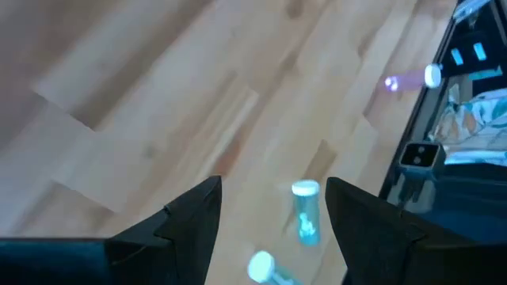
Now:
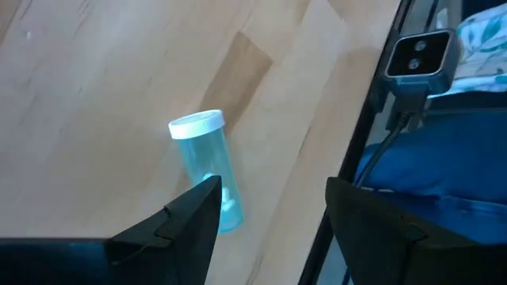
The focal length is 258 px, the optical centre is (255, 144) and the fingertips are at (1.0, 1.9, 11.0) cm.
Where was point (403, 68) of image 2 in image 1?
[410, 161]
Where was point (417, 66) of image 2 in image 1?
[418, 162]
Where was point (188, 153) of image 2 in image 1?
[296, 203]
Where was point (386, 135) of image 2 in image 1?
[398, 201]
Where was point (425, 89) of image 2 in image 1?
[423, 177]
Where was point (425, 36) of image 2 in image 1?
[424, 144]
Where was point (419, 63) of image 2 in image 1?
[420, 160]
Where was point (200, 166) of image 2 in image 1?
[299, 209]
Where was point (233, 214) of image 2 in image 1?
[315, 236]
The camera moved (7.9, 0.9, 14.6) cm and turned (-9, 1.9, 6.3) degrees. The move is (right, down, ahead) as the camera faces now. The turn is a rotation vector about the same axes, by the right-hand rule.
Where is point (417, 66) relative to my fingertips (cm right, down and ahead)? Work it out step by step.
In image 1: (418, 162)
Lens distortion: small, but the parallax is too slight for a reliable depth
Estimated depth ≈ 20.7 cm
Right of the camera ≈ 13.2 cm
Down from the camera ≈ -6.4 cm
From the fingertips = (right, down, depth) - fingertips = (13.2, -6.4, 20.7) - (1.0, 1.9, 11.0) = (12.2, -8.3, 9.7) cm
Between the fingers? no
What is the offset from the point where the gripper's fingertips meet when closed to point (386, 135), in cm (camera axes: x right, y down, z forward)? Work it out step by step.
In image 1: (398, 201)
Lens distortion: small
Corrected for the turn = (398, 201) rotated by (9, -1.9, -6.3) degrees = (388, 144)
Parallax in y = 144 - 135 = 9 px, too small to triangulate
Estimated depth ≈ 23.5 cm
Right of the camera ≈ 12.1 cm
Down from the camera ≈ -0.8 cm
From the fingertips = (right, down, depth) - fingertips = (12.1, -0.8, 23.5) - (1.0, 1.9, 11.0) = (11.1, -2.7, 12.5) cm
Between the fingers? no
